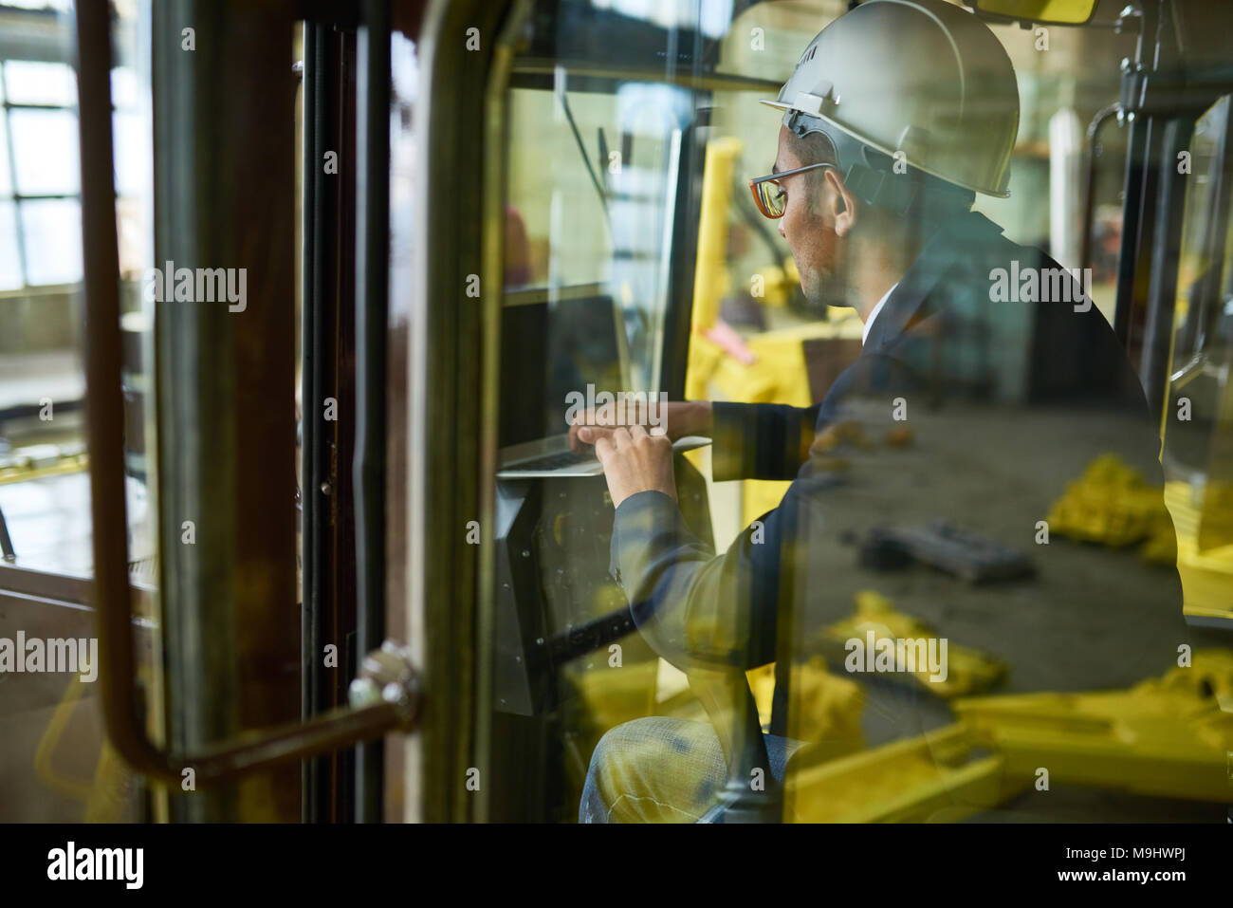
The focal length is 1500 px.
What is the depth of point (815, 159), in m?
1.841
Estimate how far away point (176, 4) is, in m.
1.231
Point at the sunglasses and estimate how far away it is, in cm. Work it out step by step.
Position in the image: (775, 192)
Edge pixels: (755, 204), (833, 164)
Span in pixels = sqrt((833 - 755)^2 + (204 - 164)^2) = 88 px
Physical span: about 11.1 cm
Depth = focal length * physical span / span in pixels = 1500 * 11.1 / 88 = 189.2 cm
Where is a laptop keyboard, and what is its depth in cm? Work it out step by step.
Position in the image: (554, 461)
Edge pixels: (506, 468), (595, 456)
Span in pixels = sqrt((595 - 506)^2 + (468 - 456)^2) = 90 px
Physical span: about 10.4 cm
Depth = focal length * physical span / span in pixels = 1500 * 10.4 / 90 = 173.3 cm
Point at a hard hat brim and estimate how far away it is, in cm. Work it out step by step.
Position in the image: (887, 151)
Edge pixels: (761, 99), (1007, 197)
Span in pixels = sqrt((1007 - 761)^2 + (197 - 99)^2) = 265 px
Physical span: about 31.7 cm
Depth = focal length * physical span / span in pixels = 1500 * 31.7 / 265 = 179.4 cm
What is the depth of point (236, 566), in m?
1.299
